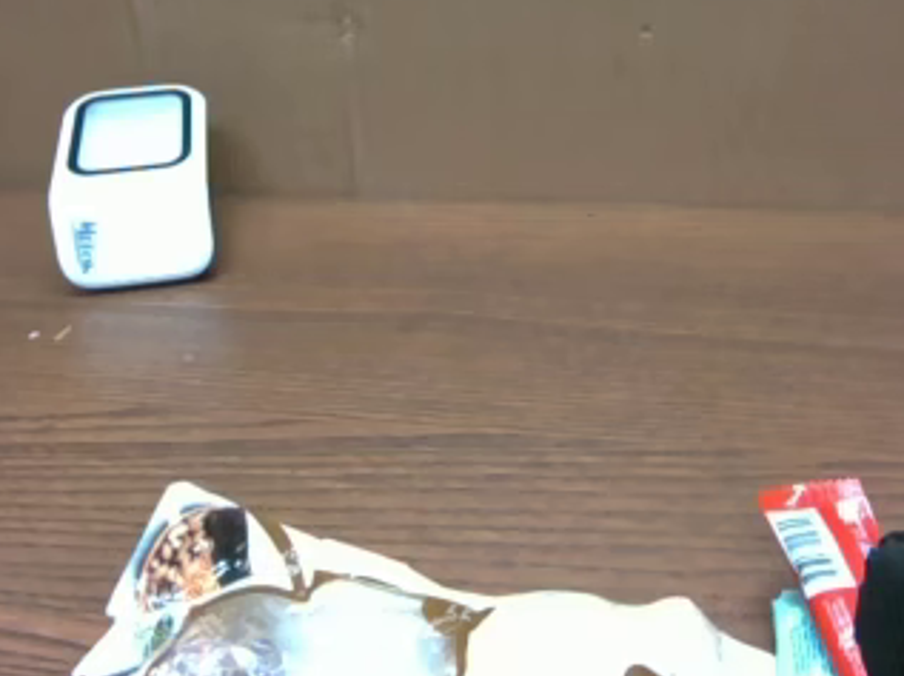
In this photo, the way the pouch must go, left or right, to reach the scanner is left.
Sliding the pouch over to the scanner would move it in the image in this vertical direction: up.
Pushing the pouch to the scanner moves it, in depth from the camera, farther
